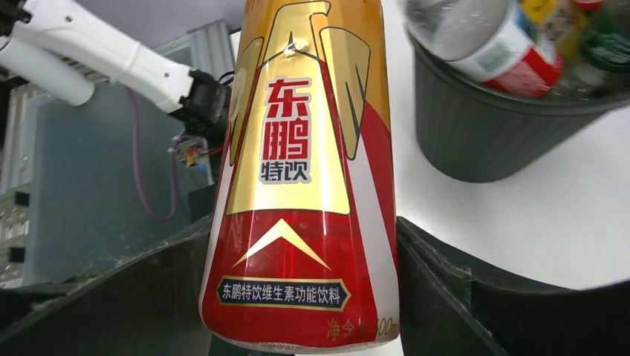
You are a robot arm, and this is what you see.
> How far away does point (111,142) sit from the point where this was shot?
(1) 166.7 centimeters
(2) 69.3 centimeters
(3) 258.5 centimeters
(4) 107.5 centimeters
(2) 69.3 centimeters
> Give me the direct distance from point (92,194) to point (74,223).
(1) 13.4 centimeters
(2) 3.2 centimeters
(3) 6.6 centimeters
(3) 6.6 centimeters
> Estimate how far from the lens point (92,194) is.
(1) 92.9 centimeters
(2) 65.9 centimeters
(2) 65.9 centimeters
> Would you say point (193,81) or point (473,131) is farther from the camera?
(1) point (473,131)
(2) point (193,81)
(2) point (193,81)
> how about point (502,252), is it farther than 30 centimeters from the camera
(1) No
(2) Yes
(2) Yes
